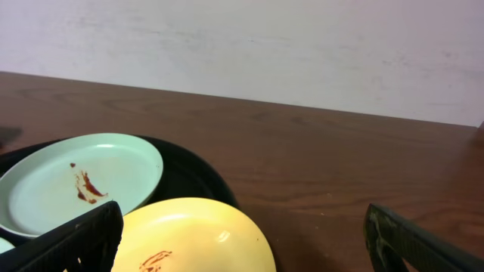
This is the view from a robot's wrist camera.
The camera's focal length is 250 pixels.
1. Which direction should the gripper move sideways to give the yellow plate at <189, 234> a wide berth?
right
2. Tell me if the small tray at <190, 180> is on the right or left side of the gripper as shown in the photo.
left
